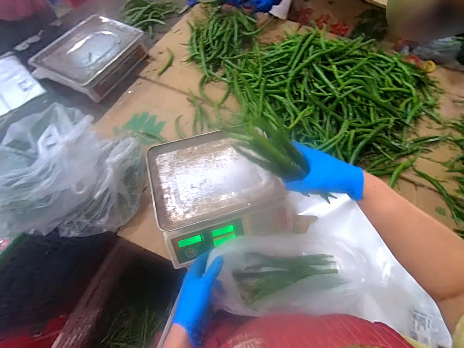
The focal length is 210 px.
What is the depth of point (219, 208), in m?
0.53
